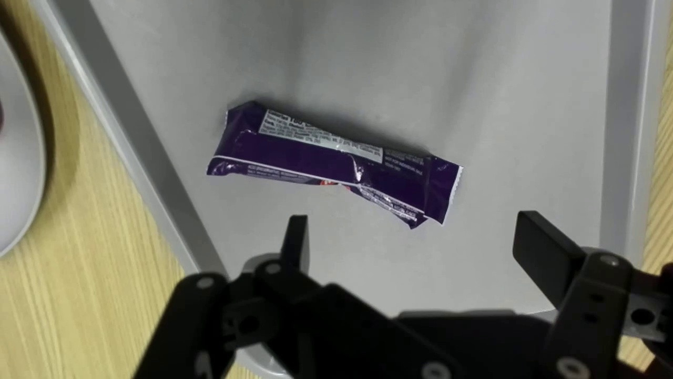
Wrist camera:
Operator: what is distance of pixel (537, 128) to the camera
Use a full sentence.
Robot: From the lens, pixel (537, 128) is about 0.234 metres away.
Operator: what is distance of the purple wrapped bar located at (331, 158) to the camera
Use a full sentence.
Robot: From the lens, the purple wrapped bar located at (331, 158) is about 0.210 metres away.
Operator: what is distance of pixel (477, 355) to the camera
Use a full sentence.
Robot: From the lens, pixel (477, 355) is about 0.080 metres away.
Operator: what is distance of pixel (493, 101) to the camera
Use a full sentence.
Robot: From the lens, pixel (493, 101) is about 0.227 metres away.
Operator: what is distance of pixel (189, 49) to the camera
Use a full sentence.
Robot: From the lens, pixel (189, 49) is about 0.213 metres away.
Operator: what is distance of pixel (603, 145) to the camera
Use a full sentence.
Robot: From the lens, pixel (603, 145) is about 0.239 metres away.
